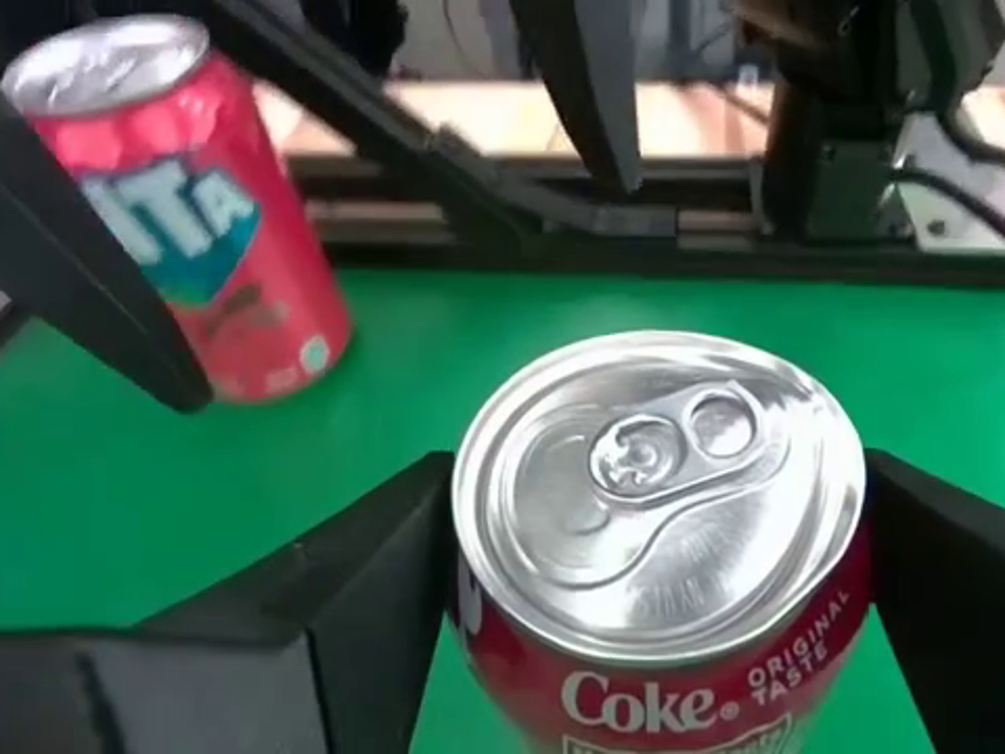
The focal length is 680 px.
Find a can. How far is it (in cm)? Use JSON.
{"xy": [662, 577], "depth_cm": 8.2}
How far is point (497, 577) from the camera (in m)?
0.084
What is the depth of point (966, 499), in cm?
8.7
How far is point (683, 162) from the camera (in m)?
0.336
